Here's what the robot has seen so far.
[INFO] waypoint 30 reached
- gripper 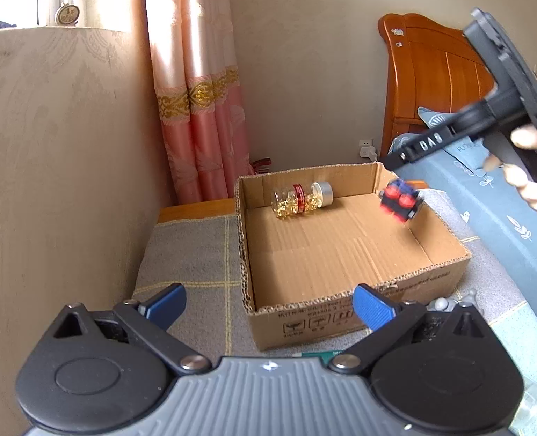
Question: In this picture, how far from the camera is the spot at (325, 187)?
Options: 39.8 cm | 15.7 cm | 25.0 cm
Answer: 39.8 cm

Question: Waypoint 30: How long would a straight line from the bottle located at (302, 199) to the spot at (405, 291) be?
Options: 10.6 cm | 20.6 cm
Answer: 20.6 cm

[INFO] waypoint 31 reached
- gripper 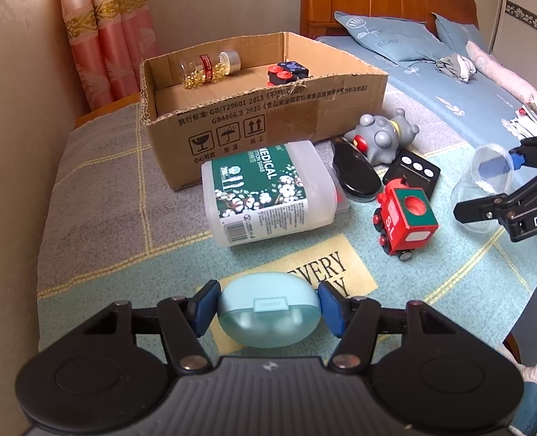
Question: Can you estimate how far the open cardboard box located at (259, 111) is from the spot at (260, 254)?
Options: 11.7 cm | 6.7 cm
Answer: 11.7 cm

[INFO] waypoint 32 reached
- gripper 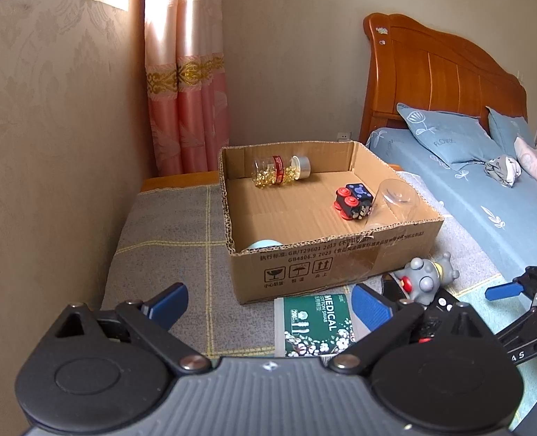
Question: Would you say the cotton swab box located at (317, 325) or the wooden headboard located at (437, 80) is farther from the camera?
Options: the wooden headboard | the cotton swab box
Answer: the wooden headboard

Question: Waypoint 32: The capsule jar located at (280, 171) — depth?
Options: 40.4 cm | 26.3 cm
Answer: 40.4 cm

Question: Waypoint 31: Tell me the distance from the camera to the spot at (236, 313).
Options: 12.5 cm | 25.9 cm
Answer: 12.5 cm

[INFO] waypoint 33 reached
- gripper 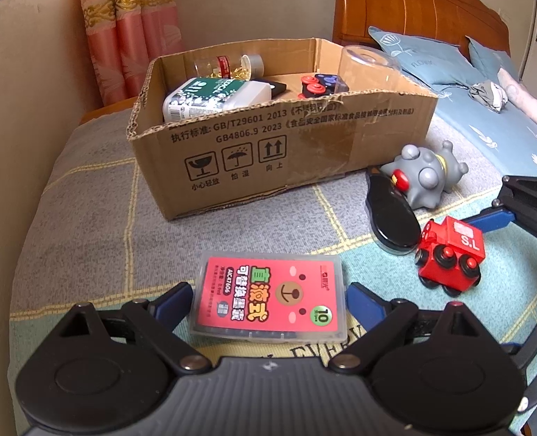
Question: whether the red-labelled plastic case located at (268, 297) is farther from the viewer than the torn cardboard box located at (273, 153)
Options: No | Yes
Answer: No

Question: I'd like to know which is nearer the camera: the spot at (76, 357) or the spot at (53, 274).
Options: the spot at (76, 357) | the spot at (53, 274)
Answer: the spot at (76, 357)

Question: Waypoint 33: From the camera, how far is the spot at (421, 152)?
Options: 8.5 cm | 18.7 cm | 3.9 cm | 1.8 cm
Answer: 18.7 cm

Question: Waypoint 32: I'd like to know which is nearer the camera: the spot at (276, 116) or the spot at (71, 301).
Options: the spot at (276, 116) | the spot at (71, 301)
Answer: the spot at (71, 301)

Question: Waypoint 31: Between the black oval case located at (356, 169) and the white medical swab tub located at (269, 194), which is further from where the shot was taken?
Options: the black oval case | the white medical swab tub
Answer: the black oval case

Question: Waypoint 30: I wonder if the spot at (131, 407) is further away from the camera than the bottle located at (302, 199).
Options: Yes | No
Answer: No

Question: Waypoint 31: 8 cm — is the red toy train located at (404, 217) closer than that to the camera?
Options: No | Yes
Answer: No

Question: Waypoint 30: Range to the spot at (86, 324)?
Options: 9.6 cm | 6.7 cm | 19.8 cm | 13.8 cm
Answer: 6.7 cm

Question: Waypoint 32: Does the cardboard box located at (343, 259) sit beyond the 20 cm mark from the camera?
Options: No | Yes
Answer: Yes

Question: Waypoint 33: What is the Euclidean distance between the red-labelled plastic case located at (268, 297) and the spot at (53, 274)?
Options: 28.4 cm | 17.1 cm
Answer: 17.1 cm

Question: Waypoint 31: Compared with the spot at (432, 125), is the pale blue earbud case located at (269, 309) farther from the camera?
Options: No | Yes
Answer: No

